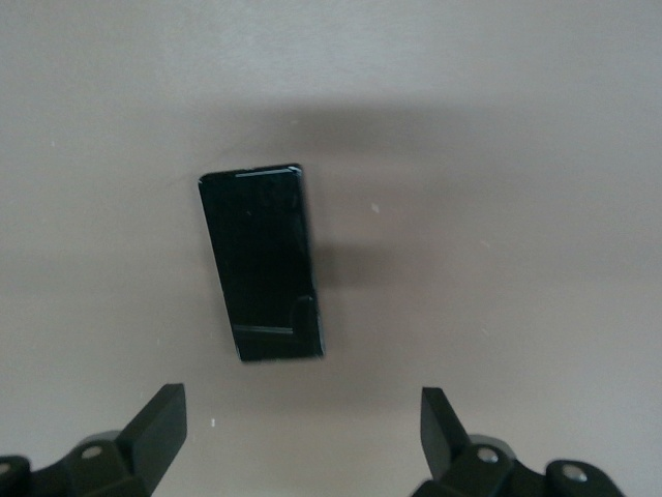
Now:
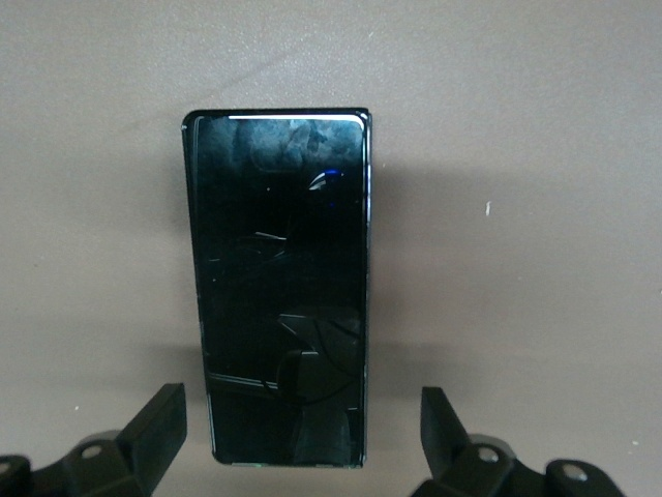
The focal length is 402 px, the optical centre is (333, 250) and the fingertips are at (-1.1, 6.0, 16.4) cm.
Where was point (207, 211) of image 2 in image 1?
[218, 231]
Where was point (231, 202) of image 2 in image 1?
[230, 223]
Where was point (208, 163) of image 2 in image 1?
[214, 203]
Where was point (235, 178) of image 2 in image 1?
[230, 210]
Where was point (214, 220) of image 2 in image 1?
[223, 236]
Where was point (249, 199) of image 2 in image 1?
[240, 220]
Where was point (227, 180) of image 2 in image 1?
[226, 211]
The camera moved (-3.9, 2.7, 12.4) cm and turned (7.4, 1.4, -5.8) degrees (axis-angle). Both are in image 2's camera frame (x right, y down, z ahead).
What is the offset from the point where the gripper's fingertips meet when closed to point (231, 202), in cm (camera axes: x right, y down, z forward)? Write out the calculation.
Same point in image 1: (230, 223)
Lens distortion: small
Corrected for the turn = (230, 223) rotated by (-7.4, -1.4, 5.8) degrees = (220, 264)
Shift in y = 264 - 202 = 62 px
Pixels from centre = 264 - 250 = 14 px
Depth = (focal length * move down - pixels from centre * move ahead) / shift = (402 * 2.7 - 14 * 12.4) / 62 = (1085.4 - 173.6) / 62 = 911.8 / 62 = 14.7 cm
Right of the camera = (x - centre x) * depth / focal length = (231 - 333) * 14.7 / 402 = -3.7 cm
Down from the camera = (y - centre y) * depth / focal length = (202 - 250) * 14.7 / 402 = -1.8 cm
From the fingertips = (right, down, depth) - fingertips = (-3.7, -1.8, 14.7) - (-1.1, 6.0, 16.4) = (-2.6, -7.8, -1.7) cm
Between the fingers? no
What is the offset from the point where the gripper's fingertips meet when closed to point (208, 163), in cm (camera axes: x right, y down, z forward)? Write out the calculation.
Same point in image 1: (214, 203)
Lens distortion: small
Corrected for the turn = (214, 203) rotated by (-7.4, -1.4, 5.8) degrees = (207, 243)
Shift in y = 243 - 163 = 80 px
Pixels from centre = 243 - 250 = -7 px
Depth = (focal length * move down - pixels from centre * move ahead) / shift = (402 * 2.7 - (-7) * 12.4) / 80 = (1085.4 - (-86.8)) / 80 = 1172.2 / 80 = 14.7 cm
Right of the camera = (x - centre x) * depth / focal length = (208 - 333) * 14.7 / 402 = -4.6 cm
Down from the camera = (y - centre y) * depth / focal length = (163 - 250) * 14.7 / 402 = -3.2 cm
From the fingertips = (right, down, depth) - fingertips = (-4.6, -3.2, 14.7) - (-1.1, 6.0, 16.4) = (-3.5, -9.2, -1.7) cm
Between the fingers? no
